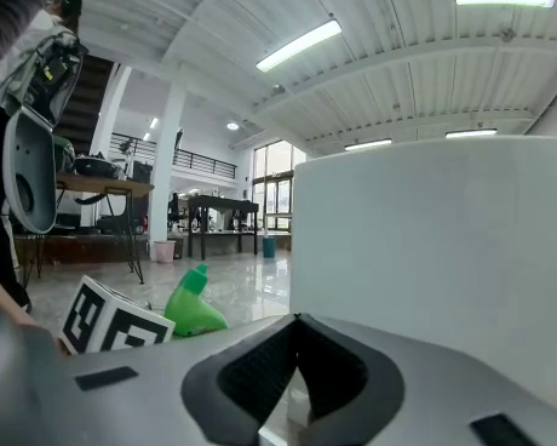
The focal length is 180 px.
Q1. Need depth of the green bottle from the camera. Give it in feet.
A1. 0.7 ft

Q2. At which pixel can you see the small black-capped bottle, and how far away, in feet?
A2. I can't see the small black-capped bottle here.

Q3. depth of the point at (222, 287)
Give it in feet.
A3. 4.4 ft

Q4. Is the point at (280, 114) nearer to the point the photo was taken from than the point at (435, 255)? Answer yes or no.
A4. no

